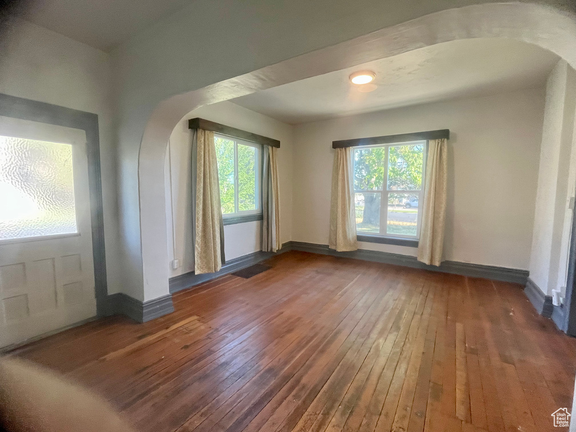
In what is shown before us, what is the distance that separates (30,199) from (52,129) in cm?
64

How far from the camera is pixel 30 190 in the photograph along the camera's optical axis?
6.74ft

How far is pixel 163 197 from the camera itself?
99.6 inches

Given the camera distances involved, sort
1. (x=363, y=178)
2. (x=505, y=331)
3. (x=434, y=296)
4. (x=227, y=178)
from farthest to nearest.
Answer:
(x=363, y=178)
(x=227, y=178)
(x=434, y=296)
(x=505, y=331)

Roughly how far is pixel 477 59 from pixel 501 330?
8.79 feet

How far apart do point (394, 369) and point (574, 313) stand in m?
1.83

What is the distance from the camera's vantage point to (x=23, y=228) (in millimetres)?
2035

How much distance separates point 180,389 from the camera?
159 cm

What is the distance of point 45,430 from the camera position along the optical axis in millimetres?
1303

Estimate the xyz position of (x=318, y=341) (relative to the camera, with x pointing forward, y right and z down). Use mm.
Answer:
(2123, 263, 1098)

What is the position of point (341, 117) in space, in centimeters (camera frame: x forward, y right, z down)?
(462, 101, -187)

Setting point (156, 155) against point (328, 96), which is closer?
point (156, 155)

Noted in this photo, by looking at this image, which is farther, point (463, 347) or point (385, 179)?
point (385, 179)

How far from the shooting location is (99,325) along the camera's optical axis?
2361 mm

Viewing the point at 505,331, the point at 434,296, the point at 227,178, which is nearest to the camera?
the point at 505,331

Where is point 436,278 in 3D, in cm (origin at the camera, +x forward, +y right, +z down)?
(365, 223, 94)

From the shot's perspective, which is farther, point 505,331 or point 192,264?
point 192,264

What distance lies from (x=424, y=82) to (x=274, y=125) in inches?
101

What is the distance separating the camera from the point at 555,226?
2.54m

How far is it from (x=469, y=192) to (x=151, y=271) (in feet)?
14.5

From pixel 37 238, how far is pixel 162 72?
1.79 metres

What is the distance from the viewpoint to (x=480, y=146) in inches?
141

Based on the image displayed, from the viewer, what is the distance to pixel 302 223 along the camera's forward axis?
5270 millimetres
